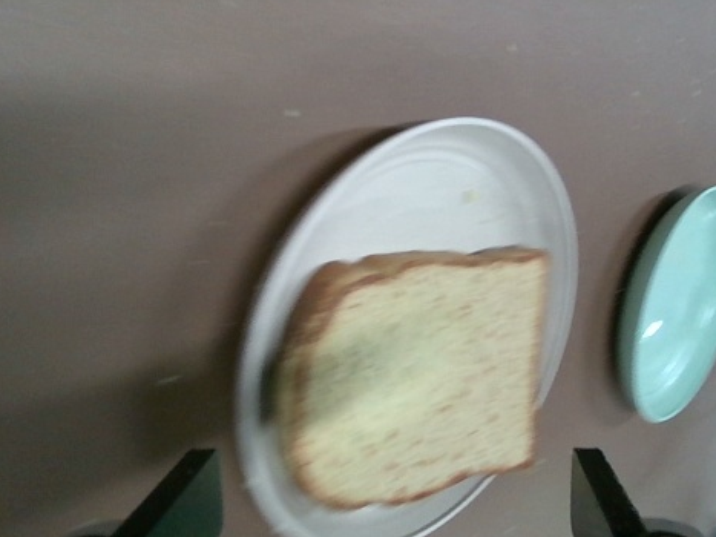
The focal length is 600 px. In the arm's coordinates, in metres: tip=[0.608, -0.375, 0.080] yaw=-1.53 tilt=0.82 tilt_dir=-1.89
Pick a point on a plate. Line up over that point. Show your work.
Plate: pixel (414, 178)
Spot straight below the gripper: (260, 362)
Gap right in the image ≈ 0.087 m
Gap up in the image ≈ 0.049 m
Image right, in the arm's axes = (cos(yaw), sin(yaw)) = (cos(-1.53), sin(-1.53)) = (0.041, -0.999)
Image up, in the arm's axes = (-sin(yaw), cos(yaw)) = (0.999, 0.041)
Move = gap right · image right + gap up · image up = 0.087 · (0.041, -0.999) + 0.049 · (0.999, 0.041) = (0.053, -0.085) m
Goal = tip + move = (0.608, -0.375) + (0.053, -0.085) = (0.661, -0.460) m
Distance to move = √(0.053² + (-0.085)²) = 0.100 m
Lined up to begin with (within 0.02 m)? 0.100 ≥ 0.02, so no
